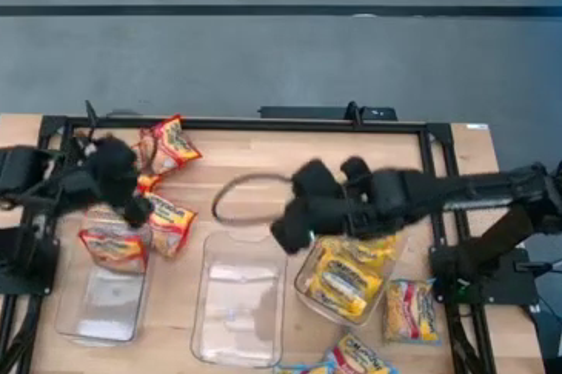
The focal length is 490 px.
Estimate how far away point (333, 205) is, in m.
0.630
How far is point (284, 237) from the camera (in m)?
0.744
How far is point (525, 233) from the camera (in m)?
0.713
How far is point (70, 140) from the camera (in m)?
0.778
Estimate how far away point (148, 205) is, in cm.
75.5
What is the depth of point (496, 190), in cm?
61.7
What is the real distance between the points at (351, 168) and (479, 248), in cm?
30.8
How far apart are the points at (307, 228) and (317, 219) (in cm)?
1.8
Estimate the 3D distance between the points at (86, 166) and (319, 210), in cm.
29.9
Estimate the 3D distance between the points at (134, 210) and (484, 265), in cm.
62.4
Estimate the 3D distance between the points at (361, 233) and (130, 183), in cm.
37.1
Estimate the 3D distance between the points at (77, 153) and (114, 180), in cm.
15.9
